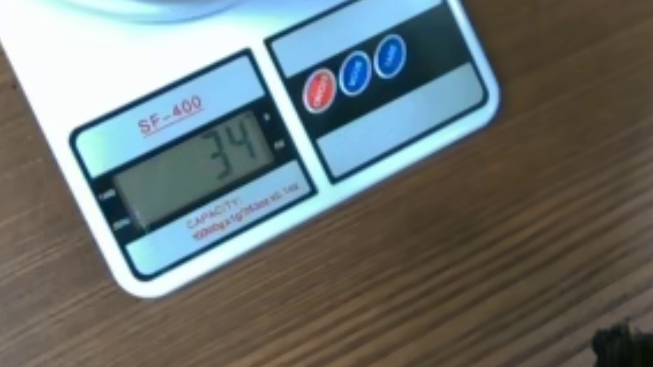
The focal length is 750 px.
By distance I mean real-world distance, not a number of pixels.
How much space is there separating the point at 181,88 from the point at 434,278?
0.12 metres

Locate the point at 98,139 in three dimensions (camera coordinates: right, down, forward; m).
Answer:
(-0.075, -0.014, 0.241)

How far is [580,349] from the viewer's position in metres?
0.30

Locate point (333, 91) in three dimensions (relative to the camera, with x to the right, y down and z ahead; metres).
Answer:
(0.002, -0.032, 0.261)

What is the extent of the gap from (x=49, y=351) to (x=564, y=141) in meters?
0.21

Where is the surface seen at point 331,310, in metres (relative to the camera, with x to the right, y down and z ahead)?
(0.001, 0.045, 0.278)

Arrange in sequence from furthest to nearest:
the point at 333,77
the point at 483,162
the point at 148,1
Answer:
the point at 483,162 → the point at 333,77 → the point at 148,1

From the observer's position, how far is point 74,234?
0.851 feet

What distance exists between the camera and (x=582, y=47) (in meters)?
0.30

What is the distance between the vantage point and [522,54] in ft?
0.98

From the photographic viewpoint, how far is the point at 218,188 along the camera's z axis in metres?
0.25

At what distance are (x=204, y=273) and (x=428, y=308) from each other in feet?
0.28

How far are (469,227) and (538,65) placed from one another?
0.07 m

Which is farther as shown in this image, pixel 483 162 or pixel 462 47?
pixel 483 162

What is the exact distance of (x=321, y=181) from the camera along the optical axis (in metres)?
0.26

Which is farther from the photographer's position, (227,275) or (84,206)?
(227,275)

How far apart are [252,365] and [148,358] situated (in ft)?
0.12

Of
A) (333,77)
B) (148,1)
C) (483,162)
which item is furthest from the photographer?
(483,162)

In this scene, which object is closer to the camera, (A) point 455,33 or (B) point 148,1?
(B) point 148,1

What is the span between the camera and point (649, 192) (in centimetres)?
30.8

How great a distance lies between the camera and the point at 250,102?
0.25 m

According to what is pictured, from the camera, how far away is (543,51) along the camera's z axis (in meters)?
0.30

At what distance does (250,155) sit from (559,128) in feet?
0.41
